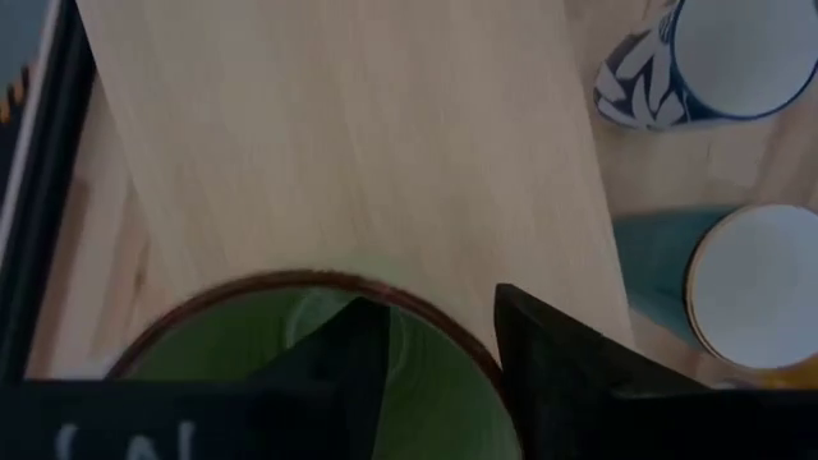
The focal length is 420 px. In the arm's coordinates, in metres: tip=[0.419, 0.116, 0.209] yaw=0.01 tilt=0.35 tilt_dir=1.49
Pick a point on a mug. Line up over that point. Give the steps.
Mug: at (713, 68)
Spot straight below the gripper: (432, 280)
Offset right in the picture ≈ 0.157 m
Offset up in the picture ≈ 0.107 m
Picture right, in the arm's axes = (cos(yaw), sin(yaw)) = (cos(0.01), sin(0.01)) = (1.000, 0.010)
Picture up, in the arm's axes = (-sin(yaw), cos(yaw)) = (-0.010, 1.000)
Move = offset right × picture right + offset up × picture up = 0.157 × (1.000, 0.010) + 0.107 × (-0.010, 1.000) = (0.156, 0.109) m
Target = tip + move = (0.419, 0.116) + (0.156, 0.109) = (0.575, 0.225) m
Length of the move = √(0.156² + 0.109²) = 0.190 m
Lined up before the move (within 0.02 m)? 0.190 ≥ 0.02, so no
